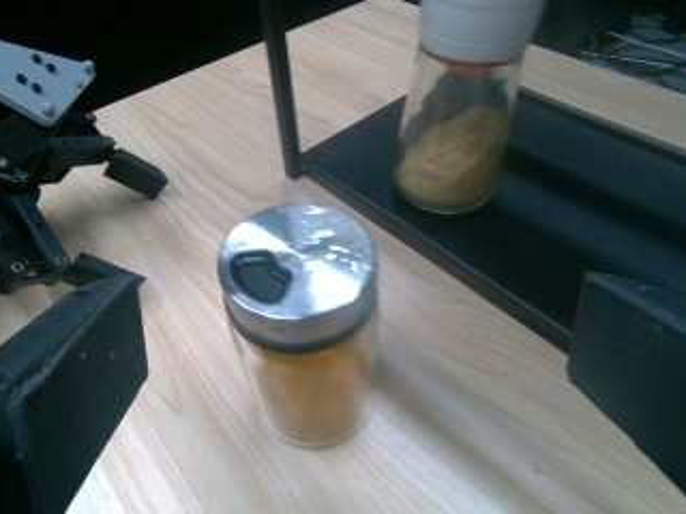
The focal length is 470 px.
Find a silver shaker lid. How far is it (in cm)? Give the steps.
Pixel: (301, 322)
Opposite edges: (219, 277), (374, 277)
Size in pixels = 374 − 219 = 155 px
Real size ≈ 4.6 cm
Depth = focal length × real size ÷ size in pixels = 470 × 4.6 ÷ 155 = 13.9 cm
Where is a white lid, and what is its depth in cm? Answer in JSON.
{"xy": [479, 28], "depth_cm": 21.0}
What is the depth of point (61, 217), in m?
0.326
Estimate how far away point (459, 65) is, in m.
0.222
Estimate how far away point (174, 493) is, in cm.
19.9
